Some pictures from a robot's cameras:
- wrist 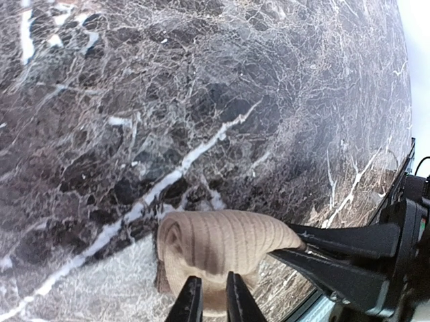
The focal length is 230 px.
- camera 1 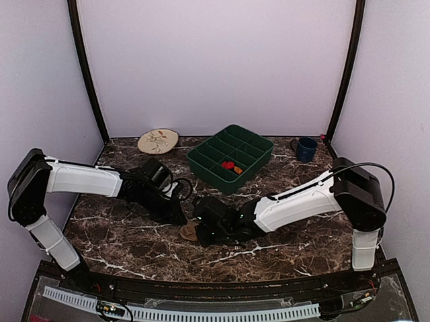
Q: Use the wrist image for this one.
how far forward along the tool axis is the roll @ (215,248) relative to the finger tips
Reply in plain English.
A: 16 millimetres in the pointing direction.
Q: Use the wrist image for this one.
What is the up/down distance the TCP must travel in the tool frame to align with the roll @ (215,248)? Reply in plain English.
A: Jog 7 millimetres up.
